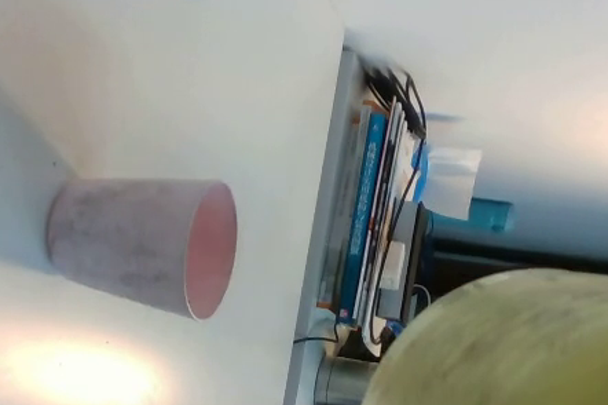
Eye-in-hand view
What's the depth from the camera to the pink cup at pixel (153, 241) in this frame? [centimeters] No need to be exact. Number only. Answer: 42
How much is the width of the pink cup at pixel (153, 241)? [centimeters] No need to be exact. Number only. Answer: 6
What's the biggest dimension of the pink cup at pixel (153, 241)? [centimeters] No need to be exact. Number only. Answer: 11
